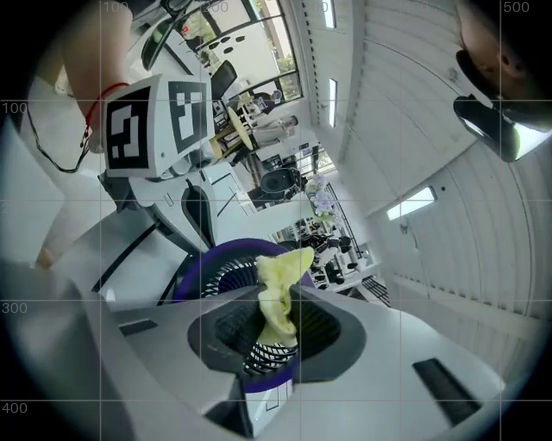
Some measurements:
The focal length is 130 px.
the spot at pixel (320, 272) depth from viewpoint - 289.2 centimetres
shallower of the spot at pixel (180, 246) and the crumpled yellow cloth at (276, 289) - the crumpled yellow cloth at (276, 289)
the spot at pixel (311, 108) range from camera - 337.2 centimetres
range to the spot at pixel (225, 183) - 43.4 centimetres
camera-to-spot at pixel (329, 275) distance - 285.6 centimetres
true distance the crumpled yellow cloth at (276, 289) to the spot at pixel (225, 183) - 43.3 centimetres
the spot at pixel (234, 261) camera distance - 14.9 centimetres
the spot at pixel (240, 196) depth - 52.1 centimetres
